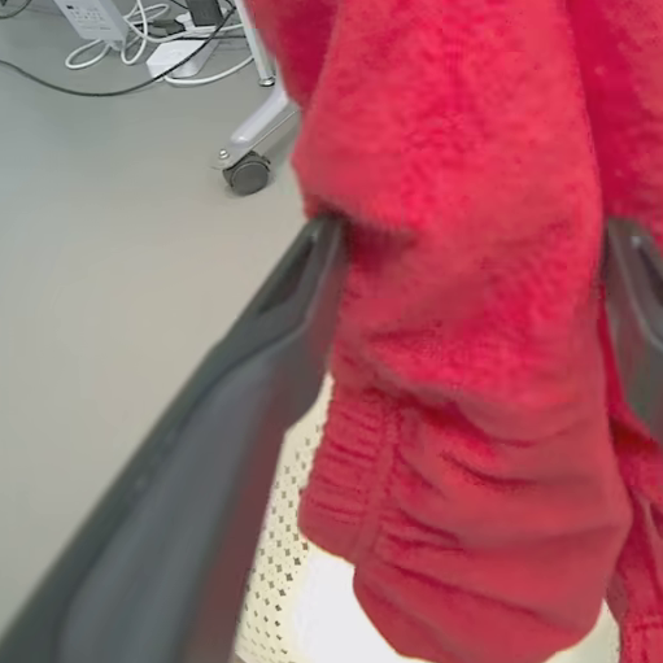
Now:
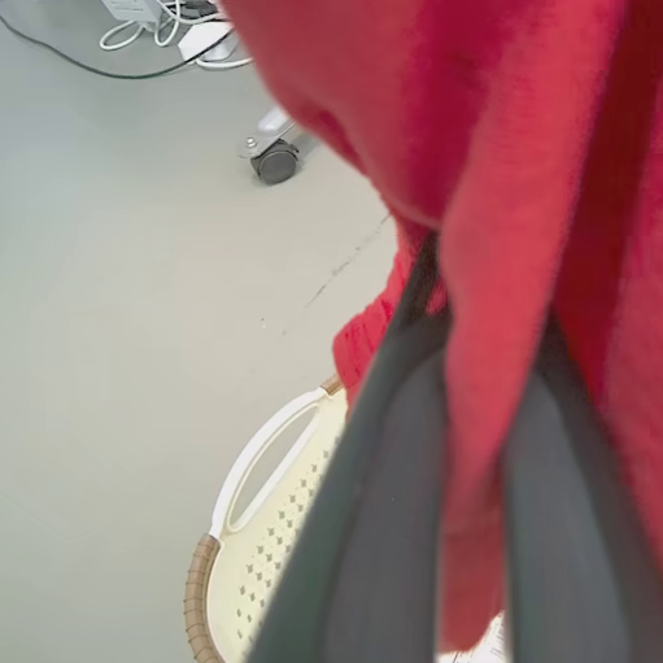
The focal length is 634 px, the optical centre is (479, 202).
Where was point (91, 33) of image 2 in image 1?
[56, 52]
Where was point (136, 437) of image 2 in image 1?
[114, 441]
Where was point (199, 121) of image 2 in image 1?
[169, 136]
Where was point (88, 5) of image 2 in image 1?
[53, 25]
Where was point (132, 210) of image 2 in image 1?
[104, 223]
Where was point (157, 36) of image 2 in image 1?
[124, 55]
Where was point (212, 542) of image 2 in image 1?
hidden
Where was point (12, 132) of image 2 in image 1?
out of view
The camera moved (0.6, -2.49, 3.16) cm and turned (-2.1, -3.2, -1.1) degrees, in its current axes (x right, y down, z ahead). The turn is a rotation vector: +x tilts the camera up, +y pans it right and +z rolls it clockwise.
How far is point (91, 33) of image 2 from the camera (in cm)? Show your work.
Same point in image 1: (56, 52)
Lens distortion: too large to triangulate
Depth: about 130.6 cm
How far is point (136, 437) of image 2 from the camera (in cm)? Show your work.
Same point in image 1: (114, 441)
Lens distortion: small
Without the rotation = (114, 441) rotated by (2.1, 3.2, 1.1) degrees = (160, 402)
Parallax in y = 402 - 437 = -35 px
Pixels from centre = 402 - 202 = 200 px
Depth = (focal length * move down - pixels from centre * move ahead) / parallax = (634 * (-2.49) - 200 * 3.16) / (-35) = (-1578.66 - 632) / (-35) = -2210.66 / (-35) = 63.2 cm
